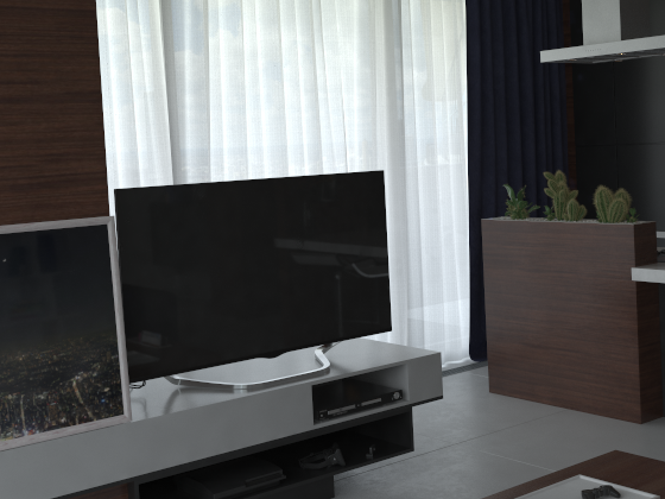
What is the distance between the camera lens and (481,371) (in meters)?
6.35

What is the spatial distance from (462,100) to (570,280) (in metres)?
1.78

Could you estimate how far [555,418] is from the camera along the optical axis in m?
5.18

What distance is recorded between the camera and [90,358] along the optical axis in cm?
359

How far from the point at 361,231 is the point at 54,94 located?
4.86 feet

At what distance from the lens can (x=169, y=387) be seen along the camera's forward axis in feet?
13.6

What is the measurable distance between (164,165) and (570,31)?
311cm

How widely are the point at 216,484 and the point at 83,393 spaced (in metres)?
0.66

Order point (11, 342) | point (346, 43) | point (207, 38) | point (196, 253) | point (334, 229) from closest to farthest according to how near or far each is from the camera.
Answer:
point (11, 342), point (196, 253), point (334, 229), point (207, 38), point (346, 43)

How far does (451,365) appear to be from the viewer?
21.6ft

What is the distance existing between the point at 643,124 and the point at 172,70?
10.0 feet

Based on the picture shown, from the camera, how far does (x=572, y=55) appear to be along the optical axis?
17.6 ft

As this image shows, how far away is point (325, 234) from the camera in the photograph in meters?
4.35

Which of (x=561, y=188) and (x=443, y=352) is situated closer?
(x=561, y=188)

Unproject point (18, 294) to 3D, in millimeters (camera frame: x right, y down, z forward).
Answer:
(-996, 138, 3449)

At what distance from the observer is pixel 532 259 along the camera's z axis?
214 inches

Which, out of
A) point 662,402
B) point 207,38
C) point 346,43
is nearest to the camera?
point 662,402

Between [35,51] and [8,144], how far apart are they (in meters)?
0.31

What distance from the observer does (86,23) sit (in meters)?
3.55

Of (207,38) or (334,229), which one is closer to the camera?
(334,229)

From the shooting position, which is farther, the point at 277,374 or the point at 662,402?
the point at 662,402

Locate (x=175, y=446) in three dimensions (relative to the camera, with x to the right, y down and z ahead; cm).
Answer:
(-54, 68, 376)

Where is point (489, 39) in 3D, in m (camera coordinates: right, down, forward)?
(1.00, -1.34, 6.58)
